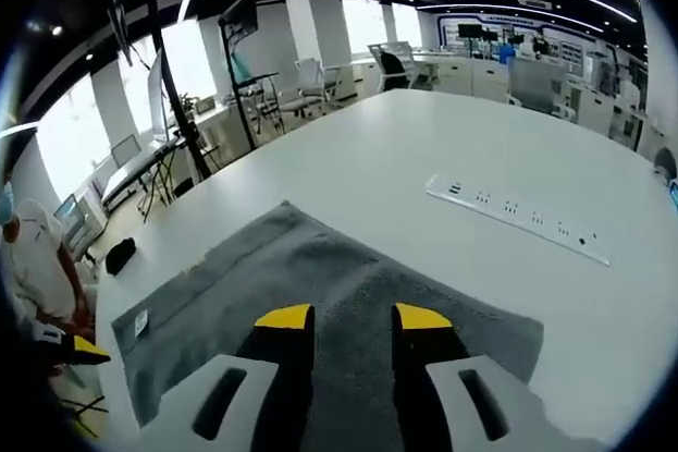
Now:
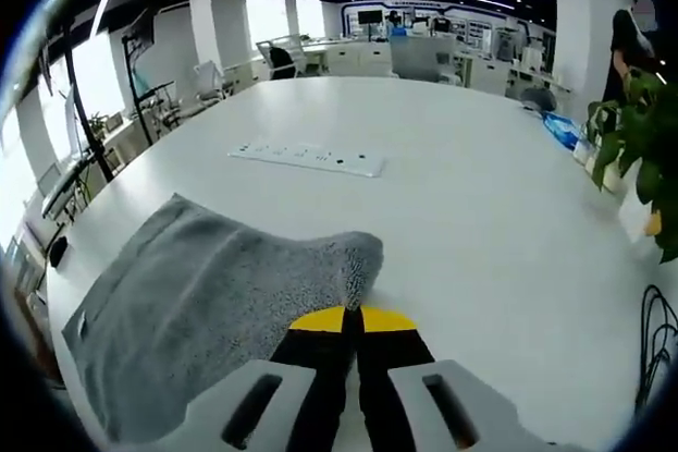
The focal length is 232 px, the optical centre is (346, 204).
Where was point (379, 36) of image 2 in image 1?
[479, 52]
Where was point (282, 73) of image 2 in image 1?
[394, 81]
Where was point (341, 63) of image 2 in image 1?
[452, 78]
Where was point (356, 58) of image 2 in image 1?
[469, 74]
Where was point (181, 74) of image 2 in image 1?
[278, 67]
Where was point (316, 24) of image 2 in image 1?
[413, 33]
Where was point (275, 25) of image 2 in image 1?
[373, 30]
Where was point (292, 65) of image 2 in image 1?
[403, 74]
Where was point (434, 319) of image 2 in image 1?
out of view
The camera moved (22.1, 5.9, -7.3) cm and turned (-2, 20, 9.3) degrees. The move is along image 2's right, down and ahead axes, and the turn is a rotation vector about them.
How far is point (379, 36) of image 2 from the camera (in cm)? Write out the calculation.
In image 1: (479, 52)
Lens distortion: too large to triangulate
Estimated depth: about 464.3 cm
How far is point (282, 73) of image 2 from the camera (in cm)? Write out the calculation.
In image 1: (394, 81)
Lens distortion: too large to triangulate
Estimated depth: about 207.0 cm
